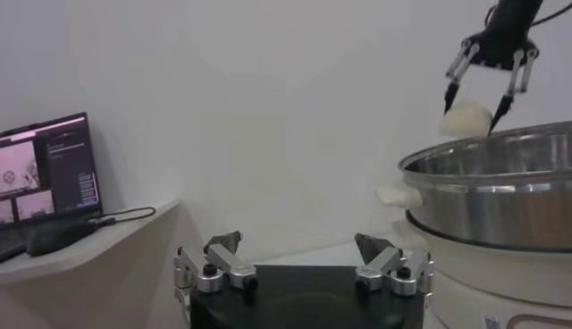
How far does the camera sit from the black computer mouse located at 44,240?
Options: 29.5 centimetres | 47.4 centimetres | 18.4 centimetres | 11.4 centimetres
47.4 centimetres

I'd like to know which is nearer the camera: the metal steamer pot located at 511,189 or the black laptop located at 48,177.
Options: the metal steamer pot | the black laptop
the metal steamer pot

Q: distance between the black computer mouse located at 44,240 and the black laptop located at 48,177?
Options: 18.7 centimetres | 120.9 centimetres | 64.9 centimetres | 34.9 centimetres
34.9 centimetres

